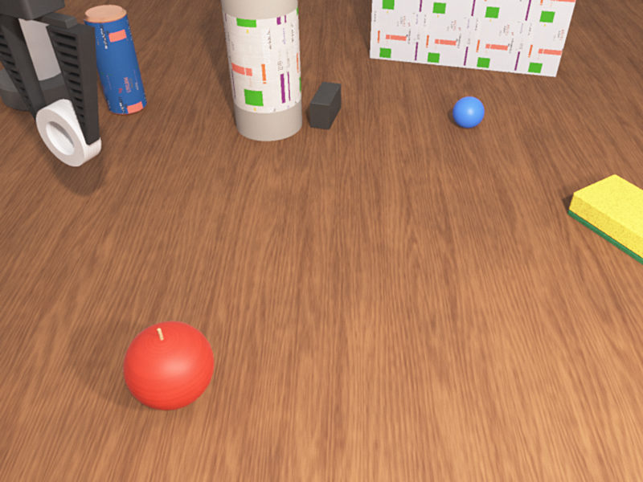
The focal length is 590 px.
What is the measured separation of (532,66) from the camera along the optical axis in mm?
877

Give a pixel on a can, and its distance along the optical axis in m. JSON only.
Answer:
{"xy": [116, 59], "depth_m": 0.751}

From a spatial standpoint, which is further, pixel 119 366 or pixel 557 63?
pixel 557 63

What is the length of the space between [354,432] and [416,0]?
2.182 ft

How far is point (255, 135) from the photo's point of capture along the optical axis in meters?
0.75

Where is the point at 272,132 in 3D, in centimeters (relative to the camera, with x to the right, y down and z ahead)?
(-6.3, -13.8, 74.3)

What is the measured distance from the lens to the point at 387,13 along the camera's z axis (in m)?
0.89

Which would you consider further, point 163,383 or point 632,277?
point 632,277

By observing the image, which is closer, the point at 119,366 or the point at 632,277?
the point at 119,366

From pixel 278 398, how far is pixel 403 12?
25.47 inches

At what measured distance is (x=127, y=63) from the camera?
76.2 cm

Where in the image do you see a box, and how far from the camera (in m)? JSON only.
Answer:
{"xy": [325, 105], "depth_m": 0.747}

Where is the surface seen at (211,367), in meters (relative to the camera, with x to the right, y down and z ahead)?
(-0.083, 0.096, 0.442)

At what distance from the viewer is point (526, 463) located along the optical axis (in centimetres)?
41.5

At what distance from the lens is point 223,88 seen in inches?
34.01

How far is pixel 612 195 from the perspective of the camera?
604 millimetres

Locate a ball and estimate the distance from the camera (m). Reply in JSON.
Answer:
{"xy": [468, 112], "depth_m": 0.741}

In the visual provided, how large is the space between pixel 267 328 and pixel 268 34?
1.131ft

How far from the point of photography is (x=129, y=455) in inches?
16.66

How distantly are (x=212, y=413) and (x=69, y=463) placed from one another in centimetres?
10.5
